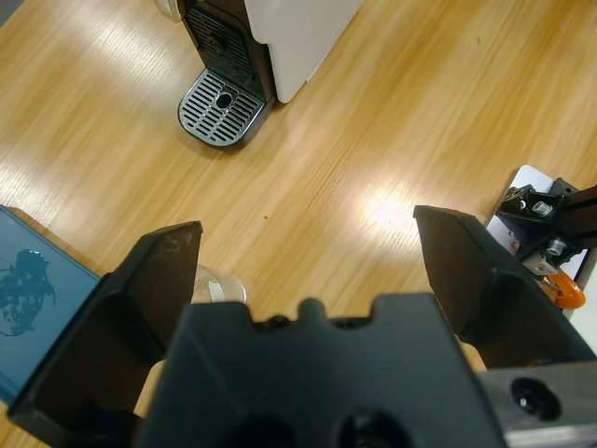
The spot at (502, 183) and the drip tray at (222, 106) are 33.6 cm apart.
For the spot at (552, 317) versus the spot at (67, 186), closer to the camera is the spot at (552, 317).
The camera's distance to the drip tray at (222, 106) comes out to 31.3 cm.
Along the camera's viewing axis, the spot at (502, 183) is 32.4 cm out.
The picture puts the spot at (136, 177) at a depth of 32.9 cm.
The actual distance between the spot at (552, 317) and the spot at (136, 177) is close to 38.2 cm.
